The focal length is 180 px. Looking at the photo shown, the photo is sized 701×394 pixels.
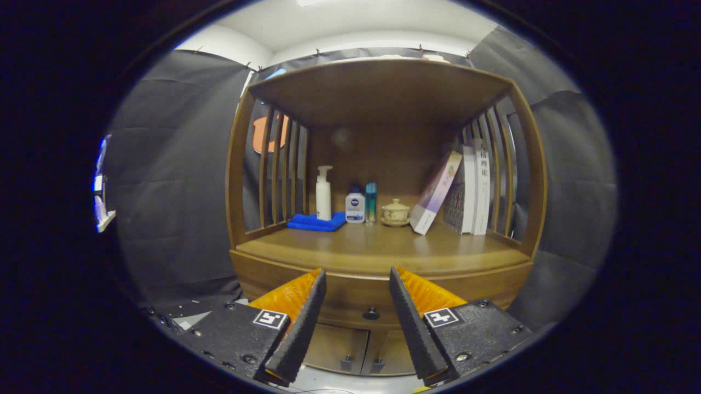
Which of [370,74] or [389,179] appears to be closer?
[370,74]

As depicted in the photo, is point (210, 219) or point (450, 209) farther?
point (210, 219)

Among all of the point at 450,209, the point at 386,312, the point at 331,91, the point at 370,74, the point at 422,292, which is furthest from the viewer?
the point at 450,209

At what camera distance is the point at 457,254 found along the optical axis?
25.7cm

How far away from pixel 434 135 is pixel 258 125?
39.41 inches

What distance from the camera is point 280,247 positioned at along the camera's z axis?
0.991ft

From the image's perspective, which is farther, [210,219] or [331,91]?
[210,219]

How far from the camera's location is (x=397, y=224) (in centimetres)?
47.9

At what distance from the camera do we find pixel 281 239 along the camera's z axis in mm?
348

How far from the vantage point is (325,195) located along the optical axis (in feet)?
1.68

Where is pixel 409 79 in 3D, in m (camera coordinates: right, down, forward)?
(0.102, -0.262, 0.246)

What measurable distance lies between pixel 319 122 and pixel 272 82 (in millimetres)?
284

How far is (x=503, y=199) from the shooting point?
293mm

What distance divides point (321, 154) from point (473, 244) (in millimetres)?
546

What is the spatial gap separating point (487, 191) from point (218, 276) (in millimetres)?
1362

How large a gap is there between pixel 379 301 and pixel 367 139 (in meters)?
0.52

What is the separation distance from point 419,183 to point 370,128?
26.1 cm

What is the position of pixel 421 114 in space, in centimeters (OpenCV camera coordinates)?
(18.7, -27.8, 41.8)

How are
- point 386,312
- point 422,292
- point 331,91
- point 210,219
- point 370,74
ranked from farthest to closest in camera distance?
point 210,219 > point 331,91 > point 370,74 > point 386,312 > point 422,292

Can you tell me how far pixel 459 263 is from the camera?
0.723 feet

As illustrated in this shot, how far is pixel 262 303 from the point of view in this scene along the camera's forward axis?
79mm

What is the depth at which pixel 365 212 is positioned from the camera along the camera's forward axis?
0.55m

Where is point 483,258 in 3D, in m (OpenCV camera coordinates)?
(0.215, 0.113, 0.220)
